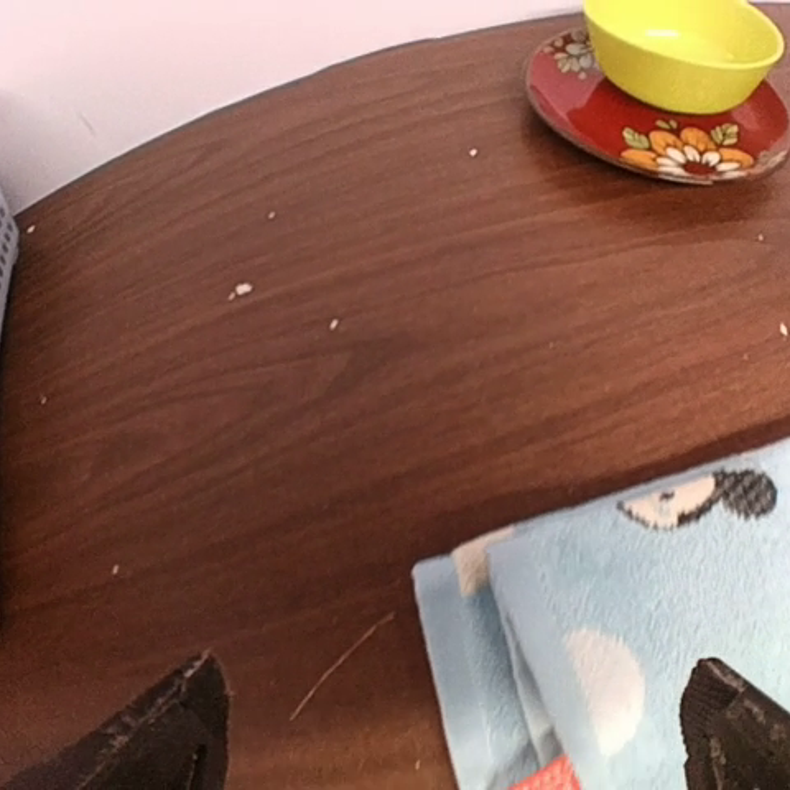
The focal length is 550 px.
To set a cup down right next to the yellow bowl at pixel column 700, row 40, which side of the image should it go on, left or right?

right

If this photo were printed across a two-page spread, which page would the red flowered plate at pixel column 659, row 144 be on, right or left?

right

